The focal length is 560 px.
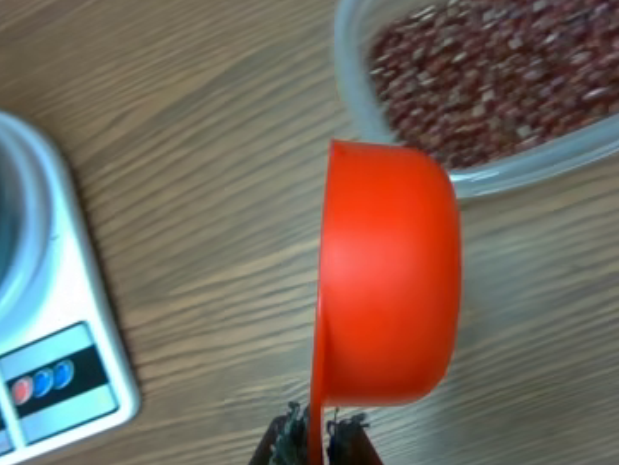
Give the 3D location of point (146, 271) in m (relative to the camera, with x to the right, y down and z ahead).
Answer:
(-0.098, 0.024, 0.339)

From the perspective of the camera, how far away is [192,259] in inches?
13.09

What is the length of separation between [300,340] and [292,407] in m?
0.037

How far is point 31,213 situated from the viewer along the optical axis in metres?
0.319

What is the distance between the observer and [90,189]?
35.6 cm

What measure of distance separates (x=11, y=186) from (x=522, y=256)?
279 millimetres

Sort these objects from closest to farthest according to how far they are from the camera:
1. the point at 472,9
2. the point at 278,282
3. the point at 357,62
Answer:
the point at 357,62 < the point at 472,9 < the point at 278,282

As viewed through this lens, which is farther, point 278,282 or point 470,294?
point 278,282

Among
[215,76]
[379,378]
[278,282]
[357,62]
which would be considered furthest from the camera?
[215,76]

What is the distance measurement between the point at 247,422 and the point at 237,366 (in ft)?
0.105

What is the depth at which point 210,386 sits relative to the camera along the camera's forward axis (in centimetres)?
32.1

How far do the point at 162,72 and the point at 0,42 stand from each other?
0.128 meters

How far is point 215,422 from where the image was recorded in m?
0.317

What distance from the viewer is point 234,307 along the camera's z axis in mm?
323

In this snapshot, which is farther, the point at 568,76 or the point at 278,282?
the point at 278,282

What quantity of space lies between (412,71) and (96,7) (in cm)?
22.6

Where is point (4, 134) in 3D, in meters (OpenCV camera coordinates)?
(-0.178, -0.057, 0.330)

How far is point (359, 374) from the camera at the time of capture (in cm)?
9.6

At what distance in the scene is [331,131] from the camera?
1.050 ft

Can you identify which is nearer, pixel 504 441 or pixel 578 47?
pixel 578 47

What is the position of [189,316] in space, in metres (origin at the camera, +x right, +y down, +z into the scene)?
(-0.070, 0.049, 0.329)

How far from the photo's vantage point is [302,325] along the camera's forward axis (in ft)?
1.021

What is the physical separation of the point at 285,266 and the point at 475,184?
0.422ft
